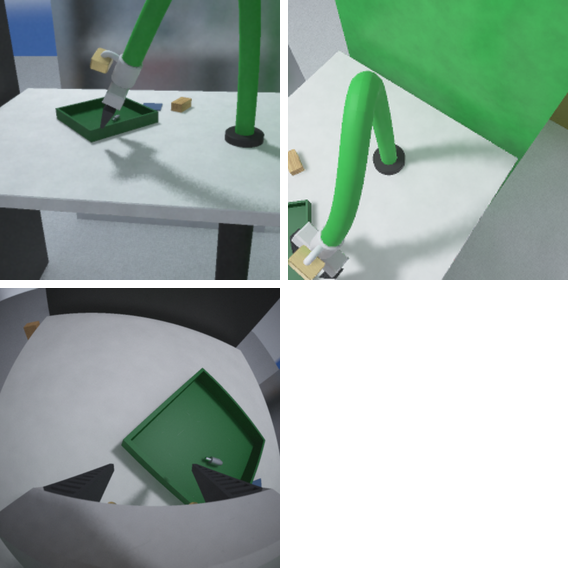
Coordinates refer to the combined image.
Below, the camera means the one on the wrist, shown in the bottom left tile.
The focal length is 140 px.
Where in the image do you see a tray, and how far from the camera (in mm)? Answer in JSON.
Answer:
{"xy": [196, 438], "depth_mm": 216}

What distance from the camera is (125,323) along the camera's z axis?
291mm

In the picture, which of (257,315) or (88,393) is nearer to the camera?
(88,393)

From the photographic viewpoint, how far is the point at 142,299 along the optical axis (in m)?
0.292

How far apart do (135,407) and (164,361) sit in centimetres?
12.6

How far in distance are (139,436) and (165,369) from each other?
5.81 inches

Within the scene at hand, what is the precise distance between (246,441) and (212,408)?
0.361 ft

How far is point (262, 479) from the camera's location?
0.223 metres

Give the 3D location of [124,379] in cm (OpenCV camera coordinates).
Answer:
(-2.7, -8.0, 22.9)

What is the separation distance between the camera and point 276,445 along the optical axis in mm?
271

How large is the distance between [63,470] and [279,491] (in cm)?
49.1

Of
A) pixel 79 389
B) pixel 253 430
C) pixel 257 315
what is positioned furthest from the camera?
pixel 257 315

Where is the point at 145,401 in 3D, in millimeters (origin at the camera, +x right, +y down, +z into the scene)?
(8, -42, 223)

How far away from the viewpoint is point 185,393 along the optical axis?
0.242 meters

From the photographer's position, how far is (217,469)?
0.673 feet

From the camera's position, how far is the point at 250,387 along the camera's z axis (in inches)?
12.50

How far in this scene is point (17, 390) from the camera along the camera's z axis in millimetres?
183

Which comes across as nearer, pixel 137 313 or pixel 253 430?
pixel 253 430

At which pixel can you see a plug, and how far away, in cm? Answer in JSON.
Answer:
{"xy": [213, 461], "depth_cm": 19.6}
